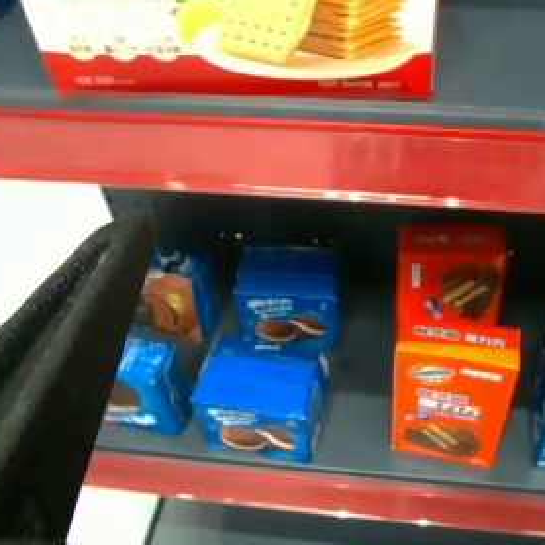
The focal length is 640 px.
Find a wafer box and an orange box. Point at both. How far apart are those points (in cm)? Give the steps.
Wafer box: at (277, 6), depth ≈ 31.0 cm
Orange box: at (455, 361), depth ≈ 61.4 cm
Offset in the image plane ≈ 25.2 cm
Depth offset = 61.4 − 31.0 = 30.4 cm
Total distance = √(offset in the image plane² + depth offset²) = √(25.2² + 30.4²) = 39.5 cm
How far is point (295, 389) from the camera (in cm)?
65.2
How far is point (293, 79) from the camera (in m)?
0.335
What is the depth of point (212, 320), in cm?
79.5
